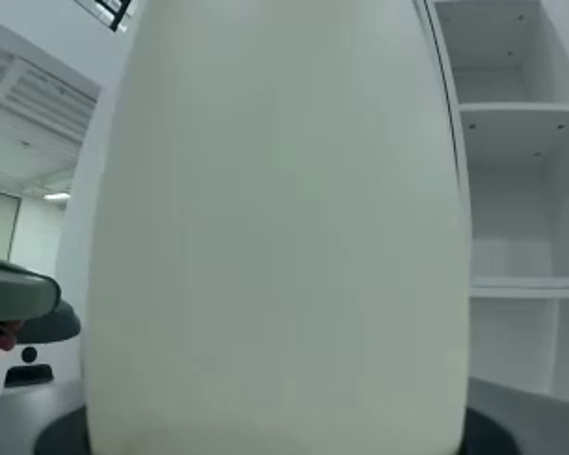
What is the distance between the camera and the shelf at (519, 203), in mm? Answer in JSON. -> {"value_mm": 561}
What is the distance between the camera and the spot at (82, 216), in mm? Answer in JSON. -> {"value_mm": 1343}
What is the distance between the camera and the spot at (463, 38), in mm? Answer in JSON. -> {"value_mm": 552}
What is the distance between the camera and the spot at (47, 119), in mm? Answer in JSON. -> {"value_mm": 2215}
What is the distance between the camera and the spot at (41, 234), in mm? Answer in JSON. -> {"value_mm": 4974}
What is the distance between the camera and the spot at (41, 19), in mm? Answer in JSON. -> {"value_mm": 1170}
